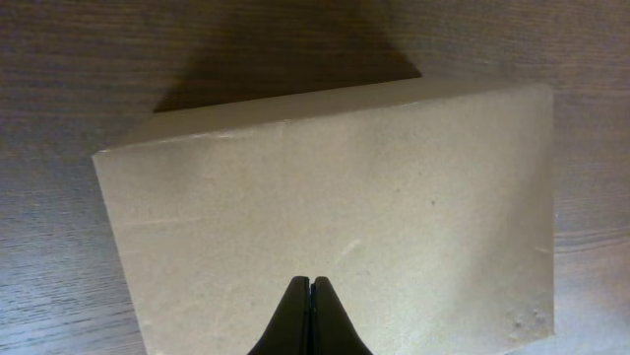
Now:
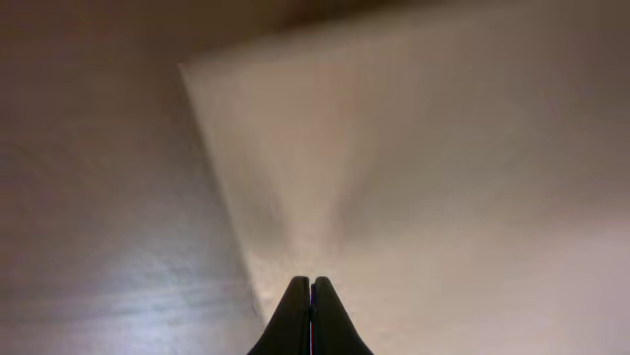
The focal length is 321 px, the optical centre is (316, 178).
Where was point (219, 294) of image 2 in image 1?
[106, 320]
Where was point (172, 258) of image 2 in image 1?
[50, 290]
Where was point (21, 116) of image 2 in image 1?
out of view
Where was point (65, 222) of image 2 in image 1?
out of view
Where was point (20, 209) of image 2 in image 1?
out of view
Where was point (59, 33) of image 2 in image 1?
out of view
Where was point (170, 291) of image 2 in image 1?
[46, 323]
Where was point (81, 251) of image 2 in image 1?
out of view
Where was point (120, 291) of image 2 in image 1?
out of view
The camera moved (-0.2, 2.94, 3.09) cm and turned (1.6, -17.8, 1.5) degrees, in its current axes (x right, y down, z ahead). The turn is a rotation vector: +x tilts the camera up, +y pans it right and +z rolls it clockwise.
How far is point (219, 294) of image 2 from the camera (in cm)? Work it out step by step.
Match in image 1: (106, 320)
Lens distortion: small
Without the rotation = (106, 320) rotated by (-1.6, 17.8, -1.5) degrees = (229, 315)
Shift in y = 315 − 294 = 21 px
Pixels from centre = 315 − 178 = 137 px
Depth = (focal length × move down − pixels from centre × move ahead) ÷ shift = (321 × 2.94 − 137 × 3.09) ÷ 21 = (943.74 − 423.33) ÷ 21 = 520.41 ÷ 21 = 24.8 cm
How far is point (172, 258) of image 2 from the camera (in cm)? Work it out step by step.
Match in image 1: (50, 290)
Lens distortion: small
Without the rotation = (50, 290) rotated by (-1.6, 17.8, -1.5) degrees = (188, 285)
Shift in y = 285 − 258 = 27 px
Pixels from centre = 285 − 178 = 107 px
Depth = (focal length × move down − pixels from centre × move ahead) ÷ shift = (321 × 2.94 − 107 × 3.09) ÷ 27 = (943.74 − 330.63) ÷ 27 = 613.11 ÷ 27 = 22.7 cm
